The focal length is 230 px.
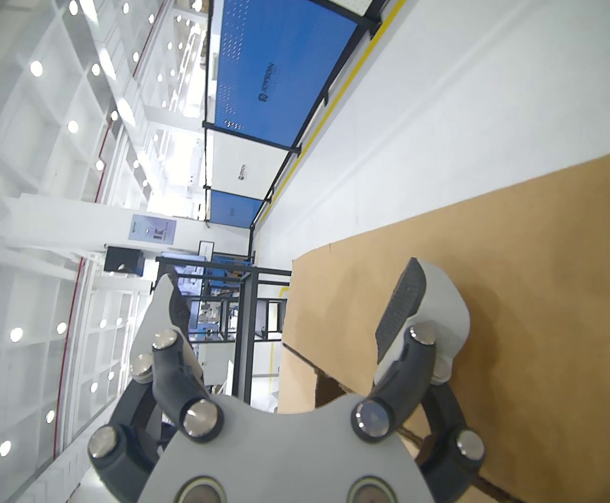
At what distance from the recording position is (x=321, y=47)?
5.728 ft

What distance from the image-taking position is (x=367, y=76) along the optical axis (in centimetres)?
164.7

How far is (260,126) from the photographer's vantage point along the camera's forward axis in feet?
8.50

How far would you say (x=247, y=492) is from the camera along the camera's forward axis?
1.98 inches

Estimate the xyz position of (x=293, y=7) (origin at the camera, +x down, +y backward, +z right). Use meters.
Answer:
(-1.735, -1.474, -0.034)

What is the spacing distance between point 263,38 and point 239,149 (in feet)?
4.61

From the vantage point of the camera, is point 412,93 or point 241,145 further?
point 241,145

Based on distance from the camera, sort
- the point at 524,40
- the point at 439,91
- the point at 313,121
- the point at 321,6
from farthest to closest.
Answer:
the point at 313,121
the point at 321,6
the point at 439,91
the point at 524,40

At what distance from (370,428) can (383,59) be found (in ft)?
6.78

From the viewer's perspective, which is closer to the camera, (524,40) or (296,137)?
(524,40)

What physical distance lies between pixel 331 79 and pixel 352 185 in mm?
1153

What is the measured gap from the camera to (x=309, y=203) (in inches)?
92.53

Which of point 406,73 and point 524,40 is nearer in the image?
point 524,40

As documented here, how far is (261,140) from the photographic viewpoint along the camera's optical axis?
9.091ft

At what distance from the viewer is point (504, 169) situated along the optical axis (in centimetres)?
74.6

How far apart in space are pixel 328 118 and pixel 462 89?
1.44 m

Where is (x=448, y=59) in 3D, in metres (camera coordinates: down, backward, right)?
(-0.931, -1.006, 0.721)

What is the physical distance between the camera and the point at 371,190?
1.47m

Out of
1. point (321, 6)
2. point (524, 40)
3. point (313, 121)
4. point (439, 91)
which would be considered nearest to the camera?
point (524, 40)

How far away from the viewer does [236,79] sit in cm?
203.2

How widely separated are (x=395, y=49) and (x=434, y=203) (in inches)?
45.97

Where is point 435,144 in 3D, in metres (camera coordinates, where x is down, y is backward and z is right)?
(-0.514, -1.045, 0.647)

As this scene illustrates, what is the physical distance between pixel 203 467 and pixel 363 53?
2.44 m
